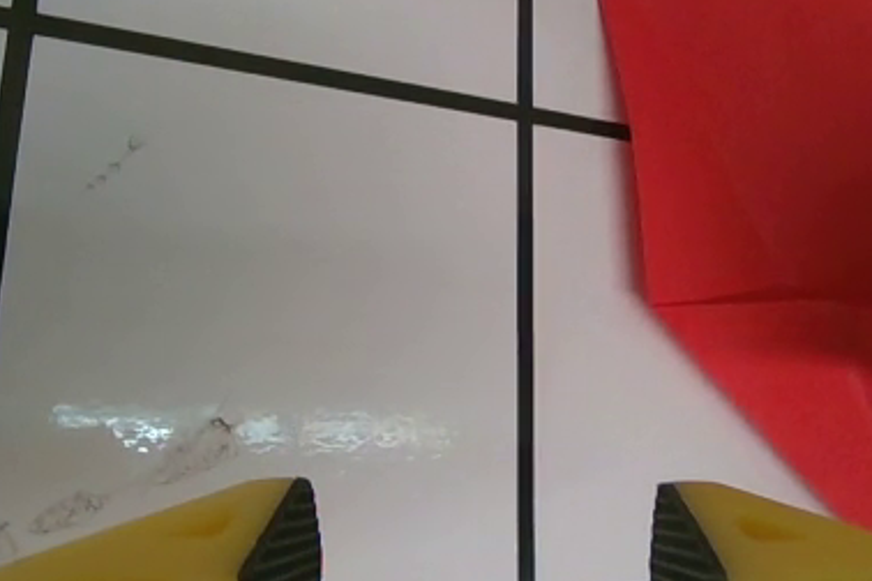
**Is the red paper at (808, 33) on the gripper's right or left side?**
right

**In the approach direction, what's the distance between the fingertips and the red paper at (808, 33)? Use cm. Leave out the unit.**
14.7

